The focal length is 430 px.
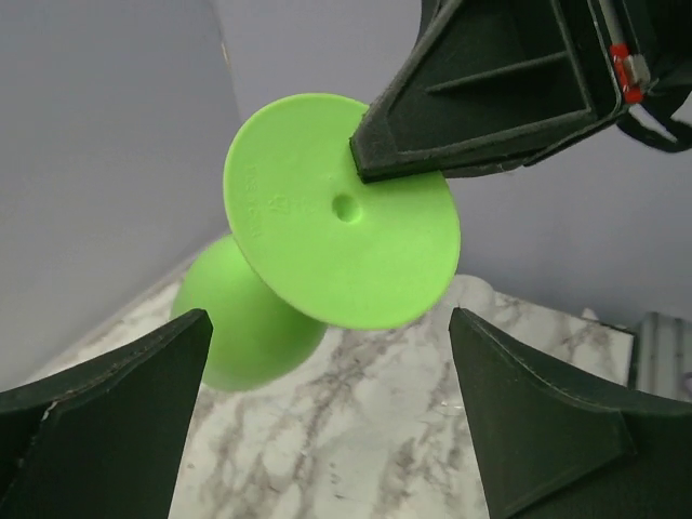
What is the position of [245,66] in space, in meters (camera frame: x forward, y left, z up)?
(0.738, 0.182, 0.347)

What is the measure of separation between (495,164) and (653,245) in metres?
0.55

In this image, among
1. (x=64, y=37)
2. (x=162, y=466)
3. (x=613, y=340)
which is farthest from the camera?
(x=613, y=340)

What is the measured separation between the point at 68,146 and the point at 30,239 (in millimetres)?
133

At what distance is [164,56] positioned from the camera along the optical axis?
64.4 centimetres

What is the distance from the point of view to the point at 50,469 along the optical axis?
70mm

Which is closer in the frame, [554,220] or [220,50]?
[554,220]

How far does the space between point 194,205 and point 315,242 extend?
73.3 cm

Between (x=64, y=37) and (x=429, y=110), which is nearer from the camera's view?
(x=429, y=110)

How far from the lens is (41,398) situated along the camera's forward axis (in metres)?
0.07

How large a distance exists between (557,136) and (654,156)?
1.584 ft

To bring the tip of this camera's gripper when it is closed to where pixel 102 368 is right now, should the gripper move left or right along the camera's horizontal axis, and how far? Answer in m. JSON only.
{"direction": "left", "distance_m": 0.048}

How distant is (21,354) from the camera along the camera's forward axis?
0.59 m

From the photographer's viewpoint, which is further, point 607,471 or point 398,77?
point 398,77

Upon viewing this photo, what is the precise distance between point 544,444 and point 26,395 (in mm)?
96

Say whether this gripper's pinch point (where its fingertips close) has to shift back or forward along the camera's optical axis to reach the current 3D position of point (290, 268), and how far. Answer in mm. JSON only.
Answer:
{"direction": "back", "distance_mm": 37}

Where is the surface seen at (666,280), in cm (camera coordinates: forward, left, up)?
(58.6, -44.3, -2.2)

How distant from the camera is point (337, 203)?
5.04 inches

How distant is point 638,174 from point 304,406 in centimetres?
51.4

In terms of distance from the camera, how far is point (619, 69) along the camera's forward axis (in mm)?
131

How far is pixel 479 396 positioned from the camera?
117mm

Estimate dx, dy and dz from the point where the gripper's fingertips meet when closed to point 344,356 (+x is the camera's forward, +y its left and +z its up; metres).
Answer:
(0.456, 0.001, -0.112)

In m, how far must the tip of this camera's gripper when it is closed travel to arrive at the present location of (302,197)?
0.05

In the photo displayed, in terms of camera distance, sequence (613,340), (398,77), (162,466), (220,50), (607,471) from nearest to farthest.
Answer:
(607,471) < (162,466) < (398,77) < (613,340) < (220,50)

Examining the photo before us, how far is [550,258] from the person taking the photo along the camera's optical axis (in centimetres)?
65.6

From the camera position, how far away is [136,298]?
72.1 cm

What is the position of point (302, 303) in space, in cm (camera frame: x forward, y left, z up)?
(11.0, 1.2, -1.0)
